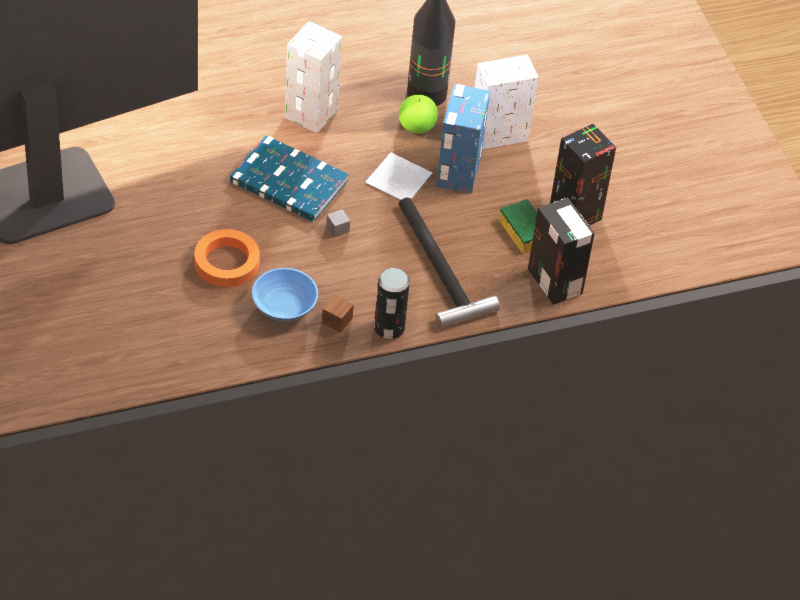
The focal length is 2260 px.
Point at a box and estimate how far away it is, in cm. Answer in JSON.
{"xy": [313, 76], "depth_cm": 405.0}
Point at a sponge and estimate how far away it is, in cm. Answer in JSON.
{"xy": [519, 223], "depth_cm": 400.0}
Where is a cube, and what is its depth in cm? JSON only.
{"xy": [338, 223], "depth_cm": 397.4}
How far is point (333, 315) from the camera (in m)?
3.83
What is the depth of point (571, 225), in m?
3.83
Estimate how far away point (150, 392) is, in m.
3.75
